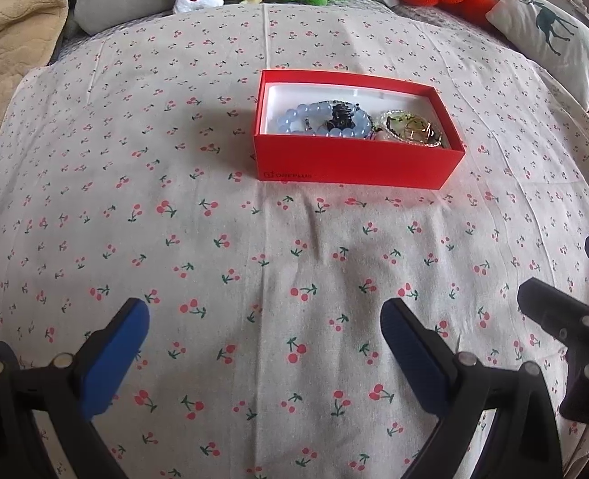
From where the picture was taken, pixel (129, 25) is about 17.8 inches away.
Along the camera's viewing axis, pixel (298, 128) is 8.6 inches out.
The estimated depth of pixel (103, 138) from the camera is 10.2 inches.
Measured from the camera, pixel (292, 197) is 8.9 inches away.
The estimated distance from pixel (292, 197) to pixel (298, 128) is 2.3 inches.
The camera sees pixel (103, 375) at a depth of 2.4 inches.
